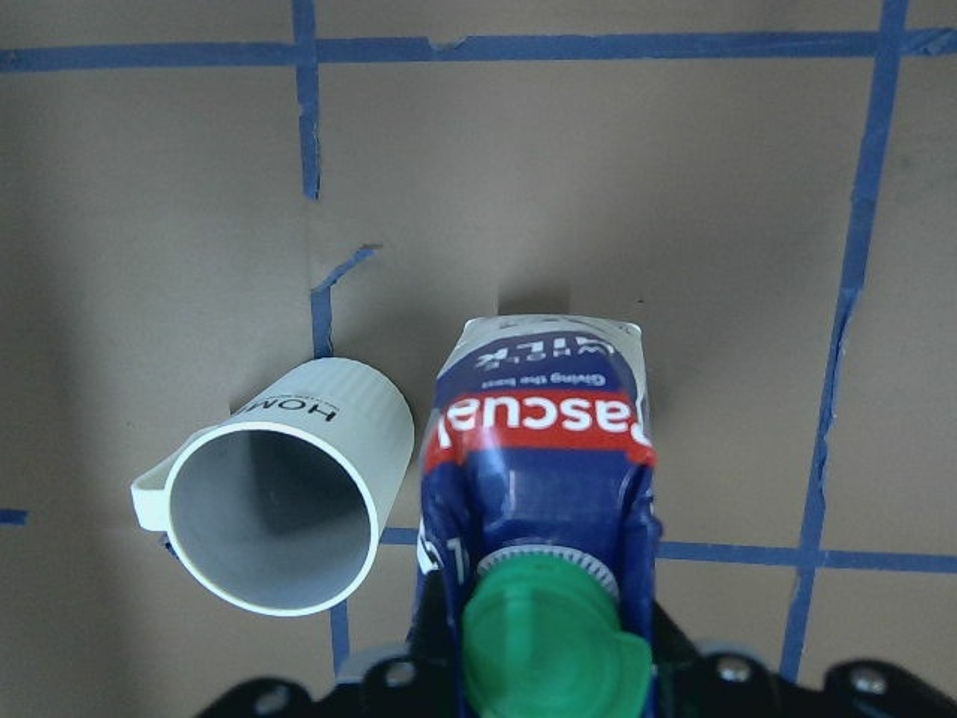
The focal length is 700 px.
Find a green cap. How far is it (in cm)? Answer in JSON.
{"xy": [546, 646], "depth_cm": 11.8}
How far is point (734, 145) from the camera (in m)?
0.297
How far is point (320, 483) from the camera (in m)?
0.356
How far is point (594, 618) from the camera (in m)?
0.122
